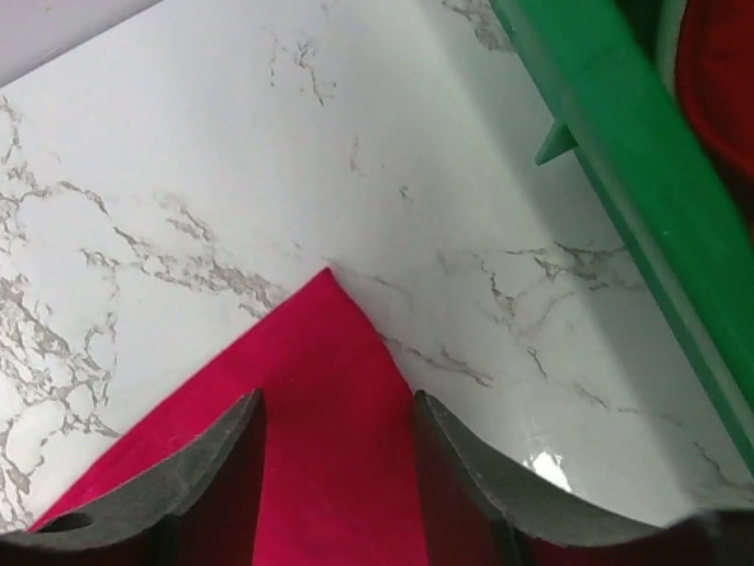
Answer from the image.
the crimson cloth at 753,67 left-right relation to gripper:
Right.
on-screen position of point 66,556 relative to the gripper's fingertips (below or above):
Below.
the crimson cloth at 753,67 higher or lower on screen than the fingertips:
Higher.
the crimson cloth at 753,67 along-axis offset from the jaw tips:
0.020 m.
